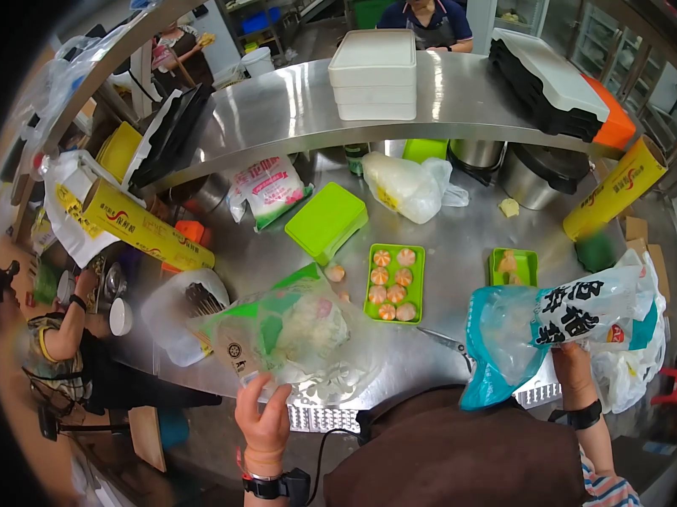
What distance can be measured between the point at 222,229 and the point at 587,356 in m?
0.88

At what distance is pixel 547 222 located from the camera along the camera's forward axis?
20.94 inches

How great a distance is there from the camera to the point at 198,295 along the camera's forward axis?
22.95 inches

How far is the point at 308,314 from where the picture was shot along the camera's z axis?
0.56 meters

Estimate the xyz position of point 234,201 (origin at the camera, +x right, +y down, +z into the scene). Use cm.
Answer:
(-29.7, -14.9, 69.1)

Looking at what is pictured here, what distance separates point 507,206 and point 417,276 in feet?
1.00

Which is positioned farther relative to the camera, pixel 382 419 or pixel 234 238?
pixel 234 238

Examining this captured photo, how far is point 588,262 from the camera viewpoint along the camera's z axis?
44.3 cm

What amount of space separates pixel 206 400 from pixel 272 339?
1.24m

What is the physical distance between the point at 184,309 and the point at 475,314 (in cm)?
64.4

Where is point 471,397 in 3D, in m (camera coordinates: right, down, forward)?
(0.169, 0.190, 0.270)

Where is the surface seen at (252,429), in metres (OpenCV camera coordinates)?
(-0.118, 0.220, 0.264)

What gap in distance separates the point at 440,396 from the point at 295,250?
1.529 feet

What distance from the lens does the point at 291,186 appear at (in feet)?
2.05

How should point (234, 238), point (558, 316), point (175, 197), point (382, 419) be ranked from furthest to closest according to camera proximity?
point (175, 197) > point (234, 238) > point (382, 419) > point (558, 316)

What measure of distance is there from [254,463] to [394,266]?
1.553 feet

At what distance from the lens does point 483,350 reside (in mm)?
295

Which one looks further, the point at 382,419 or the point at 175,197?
the point at 175,197

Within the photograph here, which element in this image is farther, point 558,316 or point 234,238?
point 234,238

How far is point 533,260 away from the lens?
47.4 cm

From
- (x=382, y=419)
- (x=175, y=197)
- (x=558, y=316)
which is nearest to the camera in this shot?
(x=558, y=316)

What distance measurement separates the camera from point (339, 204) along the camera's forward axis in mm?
581

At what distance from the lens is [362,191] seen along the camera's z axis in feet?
2.35
